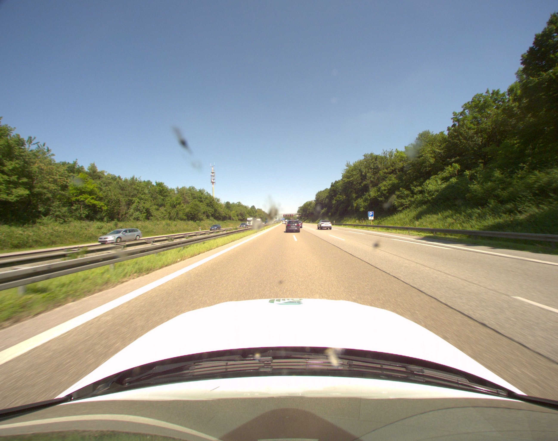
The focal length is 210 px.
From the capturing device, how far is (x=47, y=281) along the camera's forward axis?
4584 mm

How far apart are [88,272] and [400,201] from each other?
38.2 m

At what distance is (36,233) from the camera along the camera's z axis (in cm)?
2267

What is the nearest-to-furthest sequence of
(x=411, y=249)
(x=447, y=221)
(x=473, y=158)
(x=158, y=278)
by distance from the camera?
1. (x=158, y=278)
2. (x=411, y=249)
3. (x=447, y=221)
4. (x=473, y=158)

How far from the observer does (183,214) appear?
6412 cm

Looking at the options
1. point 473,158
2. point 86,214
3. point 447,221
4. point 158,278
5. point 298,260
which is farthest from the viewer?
point 86,214

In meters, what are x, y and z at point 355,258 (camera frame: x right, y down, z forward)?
(2.88, 1.52, 8.23)

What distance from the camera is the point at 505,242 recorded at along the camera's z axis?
11.4 metres

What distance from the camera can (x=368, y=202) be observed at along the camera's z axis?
46188mm

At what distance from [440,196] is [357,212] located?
31.5 meters

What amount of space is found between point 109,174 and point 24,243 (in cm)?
4222

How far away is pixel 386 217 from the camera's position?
1495 inches

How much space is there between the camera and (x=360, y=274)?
227 inches

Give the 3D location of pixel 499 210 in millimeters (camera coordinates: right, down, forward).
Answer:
(18072, -728, 17377)

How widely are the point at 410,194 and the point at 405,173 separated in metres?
4.65

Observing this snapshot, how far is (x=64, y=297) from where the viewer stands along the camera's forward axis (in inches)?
158

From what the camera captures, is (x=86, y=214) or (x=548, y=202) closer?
(x=548, y=202)

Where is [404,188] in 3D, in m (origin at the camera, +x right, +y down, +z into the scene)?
(21.52, -5.36, 36.95)

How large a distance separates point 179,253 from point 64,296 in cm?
432

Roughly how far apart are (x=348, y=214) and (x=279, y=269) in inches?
2520

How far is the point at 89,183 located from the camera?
1372 inches

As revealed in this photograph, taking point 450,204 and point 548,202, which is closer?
point 548,202

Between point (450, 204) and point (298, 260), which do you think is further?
point (450, 204)
